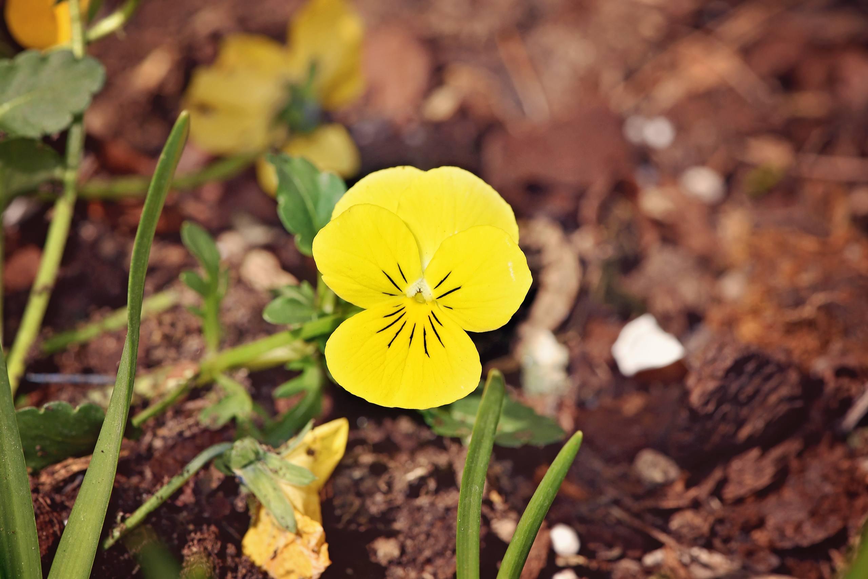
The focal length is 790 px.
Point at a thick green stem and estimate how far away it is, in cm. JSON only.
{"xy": [180, 180], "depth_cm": 18.7}
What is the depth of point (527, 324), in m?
0.19
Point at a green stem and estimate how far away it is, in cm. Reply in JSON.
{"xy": [241, 358], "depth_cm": 13.8}
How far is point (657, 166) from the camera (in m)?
0.23
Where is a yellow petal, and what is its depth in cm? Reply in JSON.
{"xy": [403, 355], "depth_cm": 11.9}
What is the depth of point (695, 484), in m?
0.17
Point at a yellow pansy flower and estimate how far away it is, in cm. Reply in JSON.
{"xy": [419, 283], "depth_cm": 12.1}
